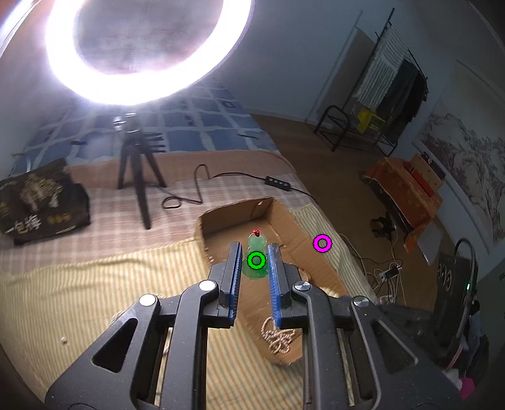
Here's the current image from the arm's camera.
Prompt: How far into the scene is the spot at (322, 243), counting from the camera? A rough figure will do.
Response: about 17 inches

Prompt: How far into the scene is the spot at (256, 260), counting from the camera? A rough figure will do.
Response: about 5 inches

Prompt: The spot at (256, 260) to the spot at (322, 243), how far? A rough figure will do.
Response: about 14 inches

